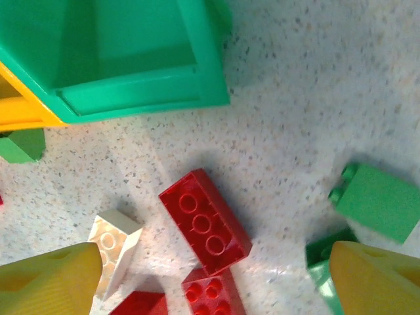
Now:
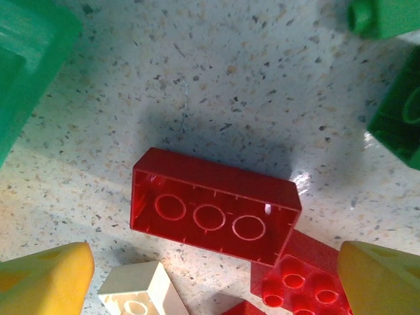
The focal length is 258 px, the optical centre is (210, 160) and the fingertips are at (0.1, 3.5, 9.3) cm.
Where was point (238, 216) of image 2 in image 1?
[216, 234]
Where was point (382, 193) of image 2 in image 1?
[289, 287]
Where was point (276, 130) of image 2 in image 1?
[265, 211]
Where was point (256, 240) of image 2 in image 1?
[212, 254]
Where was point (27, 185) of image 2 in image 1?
[115, 126]
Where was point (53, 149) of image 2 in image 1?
[150, 124]
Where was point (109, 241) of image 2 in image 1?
[124, 192]
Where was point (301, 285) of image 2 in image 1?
[213, 298]
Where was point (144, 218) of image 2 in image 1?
[169, 197]
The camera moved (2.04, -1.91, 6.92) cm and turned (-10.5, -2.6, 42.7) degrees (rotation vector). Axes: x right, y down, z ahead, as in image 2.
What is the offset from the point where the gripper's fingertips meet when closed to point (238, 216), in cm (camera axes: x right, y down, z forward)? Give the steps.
In image 1: (216, 234)
Lens distortion: small
Without the rotation = (216, 234) rotated by (10.5, 2.6, -42.7) degrees = (257, 162)
Shift in y = 162 − 216 = -54 px
Pixels from centre = 162 − 160 = 2 px
Depth = (focal length × move down − pixels from centre × move ahead) / shift = (258 × (-1.91) − 2 × 6.92) / (-54) = (-492.78 − 13.84) / (-54) = -506.62 / (-54) = 9.4 cm
Right of the camera = (x − centre x) × depth / focal length = (238 − 210) × 9.4 / 258 = 1.0 cm
Down from the camera = (y − centre y) × depth / focal length = (216 − 160) × 9.4 / 258 = 2.0 cm
From the fingertips = (right, down, depth) − fingertips = (1.0, 2.0, 9.4) − (0.1, 3.5, 9.3) = (0.9, -1.5, 0.1) cm
Between the fingers? maybe
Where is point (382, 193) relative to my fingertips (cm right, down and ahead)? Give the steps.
In image 1: (289, 287)
Lens distortion: small
Without the rotation = (289, 287) rotated by (10.5, 2.6, -42.7) degrees = (345, 152)
Shift in y = 152 − 193 = -41 px
Pixels from centre = 152 − 160 = -8 px
Depth = (focal length × move down − pixels from centre × move ahead) / shift = (258 × (-1.91) − (-8) × 6.92) / (-41) = (-492.78 − (-55.36)) / (-41) = -437.42 / (-41) = 10.7 cm
Right of the camera = (x − centre x) × depth / focal length = (382 − 210) × 10.7 / 258 = 7.1 cm
Down from the camera = (y − centre y) × depth / focal length = (193 − 160) × 10.7 / 258 = 1.4 cm
From the fingertips = (right, down, depth) − fingertips = (7.1, 1.4, 10.7) − (0.1, 3.5, 9.3) = (7.0, -2.1, 1.4) cm
Between the fingers? no
